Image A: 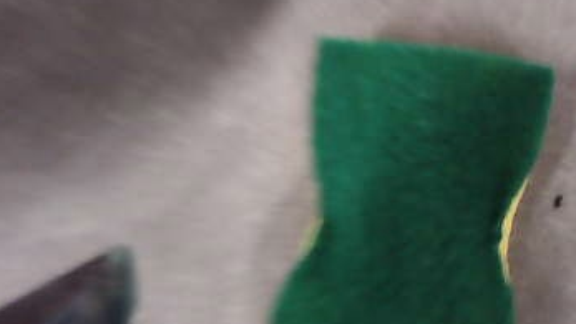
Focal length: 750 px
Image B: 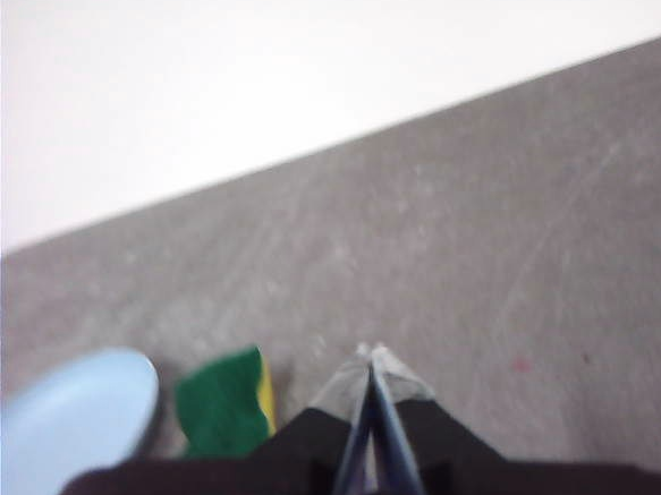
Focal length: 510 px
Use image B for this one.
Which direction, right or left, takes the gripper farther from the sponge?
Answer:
right
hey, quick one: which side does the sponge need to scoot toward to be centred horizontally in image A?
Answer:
left
